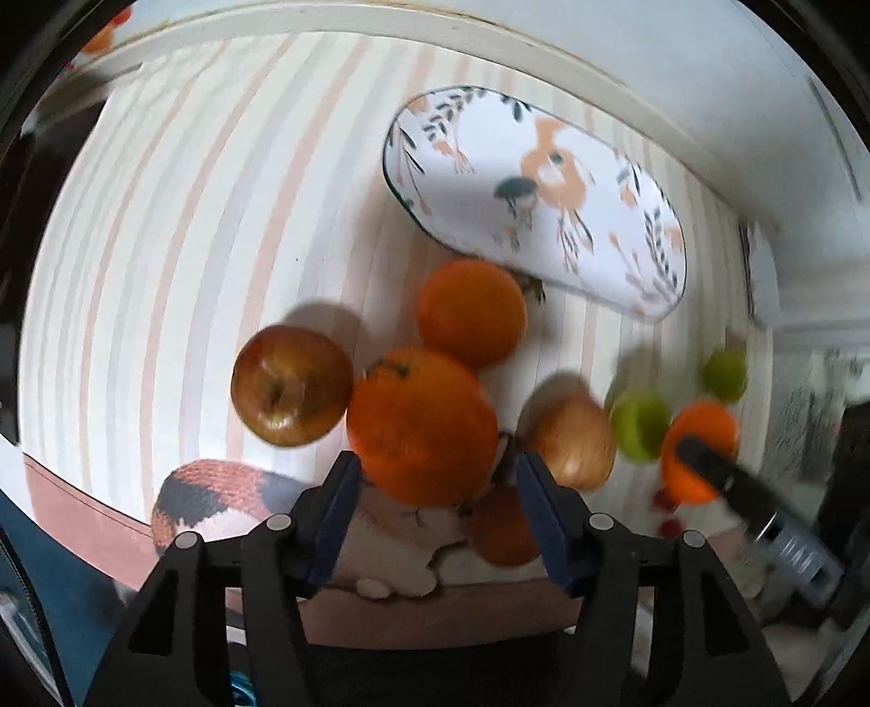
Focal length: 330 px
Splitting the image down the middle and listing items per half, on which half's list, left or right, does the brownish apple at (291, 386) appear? left
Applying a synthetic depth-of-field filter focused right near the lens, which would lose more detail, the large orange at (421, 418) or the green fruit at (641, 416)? the green fruit
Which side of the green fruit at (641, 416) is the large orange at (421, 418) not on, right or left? right
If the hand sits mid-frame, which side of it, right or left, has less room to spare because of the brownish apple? left
